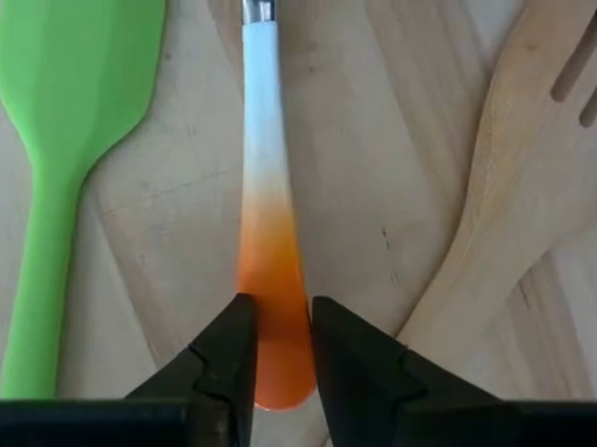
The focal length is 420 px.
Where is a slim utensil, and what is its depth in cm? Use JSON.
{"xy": [267, 208], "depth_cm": 9.2}
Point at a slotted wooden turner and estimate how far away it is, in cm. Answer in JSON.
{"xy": [532, 183], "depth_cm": 10.0}
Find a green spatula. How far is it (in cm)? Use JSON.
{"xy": [67, 156], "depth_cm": 8.8}
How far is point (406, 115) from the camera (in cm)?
10.1
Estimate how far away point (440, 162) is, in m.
0.103
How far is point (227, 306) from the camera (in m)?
0.097
